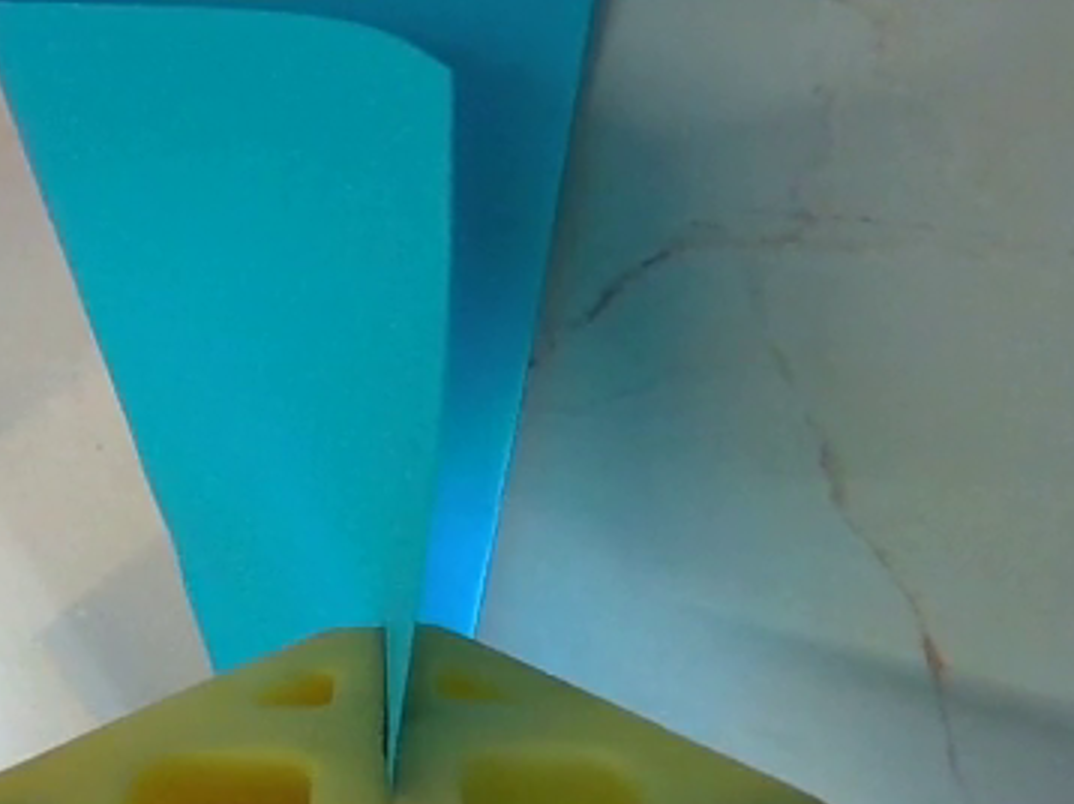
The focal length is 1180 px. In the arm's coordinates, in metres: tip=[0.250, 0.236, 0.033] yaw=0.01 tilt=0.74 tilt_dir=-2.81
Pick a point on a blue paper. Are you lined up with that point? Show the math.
Blue paper: pixel (301, 178)
Where the gripper would land if lowered vertically: (551, 522)
Error right in the image ≈ -0.028 m
Error up in the image ≈ 0.026 m
Image right, in the arm's axes = (cos(yaw), sin(yaw)) = (cos(0.01), sin(0.01)) = (1.000, 0.010)
Image up, in the arm's axes = (-sin(yaw), cos(yaw)) = (-0.010, 1.000)
Move = error right * image right + error up * image up = -0.028 * (1.000, 0.010) + 0.026 * (-0.010, 1.000) = (-0.028, 0.026) m
New position = tip + move = (0.250, 0.236) + (-0.028, 0.026) = (0.222, 0.262) m
Distance to move = sqrt((-0.028)^2 + 0.026^2) = 0.038 m
Lined up (within 0.02 m)? 0.038 >= 0.02, so no
